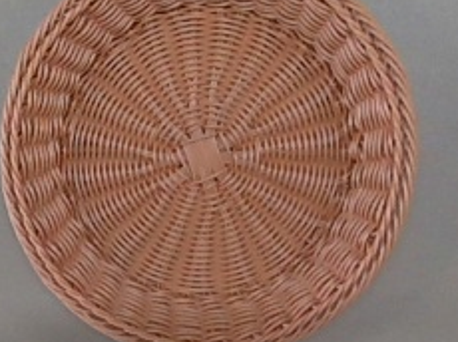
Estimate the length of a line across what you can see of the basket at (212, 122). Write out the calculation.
Physical span ≈ 29.2 cm
Edge pixels: (2, 148), (417, 148)
Span in pixels = 417 - 2 = 415 px
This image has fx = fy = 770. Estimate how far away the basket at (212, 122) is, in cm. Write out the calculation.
Depth = focal length × physical span / span in pixels = 770 × 29.2 / 415 = 54.2 cm
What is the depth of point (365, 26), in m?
0.521
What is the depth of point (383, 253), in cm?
54.7
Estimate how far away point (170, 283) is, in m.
0.604
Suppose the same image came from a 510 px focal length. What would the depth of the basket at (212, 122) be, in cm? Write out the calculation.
Depth = focal length × physical span / span in pixels = 510 × 29.2 / 415 = 35.9 cm
